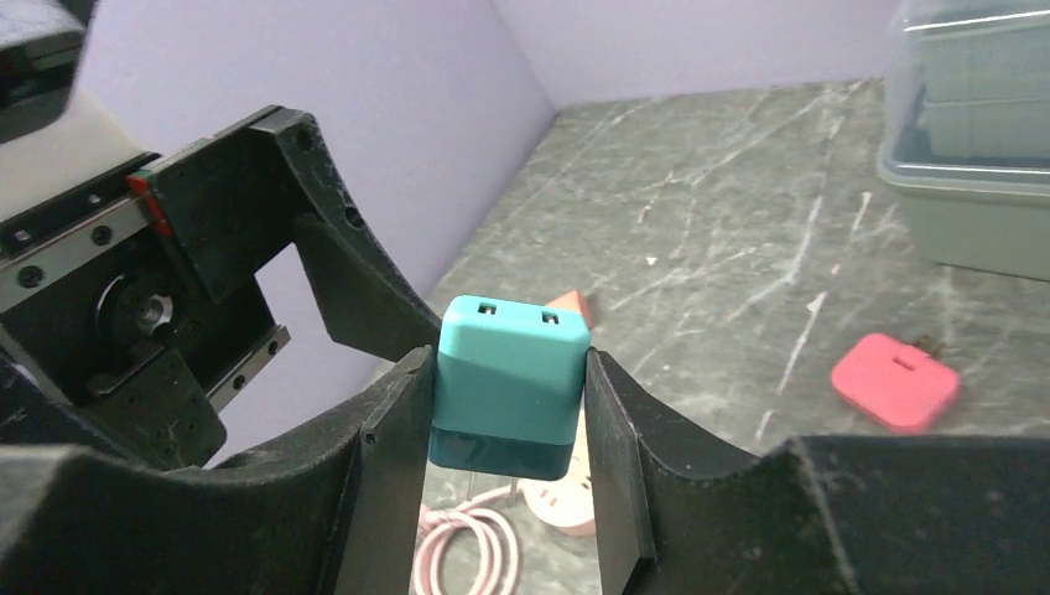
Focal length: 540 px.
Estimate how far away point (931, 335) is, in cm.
38.6
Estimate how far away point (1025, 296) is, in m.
0.37
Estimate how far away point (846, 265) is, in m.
0.46
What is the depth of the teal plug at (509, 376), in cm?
15.2
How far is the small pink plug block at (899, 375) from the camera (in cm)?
39.0
